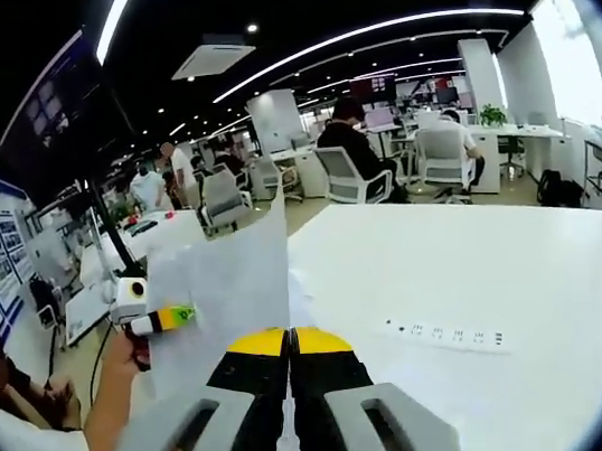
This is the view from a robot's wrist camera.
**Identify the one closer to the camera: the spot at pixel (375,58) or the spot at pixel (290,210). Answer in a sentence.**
The spot at pixel (290,210) is nearer.

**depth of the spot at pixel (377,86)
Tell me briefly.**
2.36 m from the camera.

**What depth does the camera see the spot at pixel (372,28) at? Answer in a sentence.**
The spot at pixel (372,28) sits about 2.64 m away.

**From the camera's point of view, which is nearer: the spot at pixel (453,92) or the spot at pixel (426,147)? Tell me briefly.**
Looks like the spot at pixel (426,147).

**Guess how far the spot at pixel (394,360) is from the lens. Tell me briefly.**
About 0.33 m from the camera.

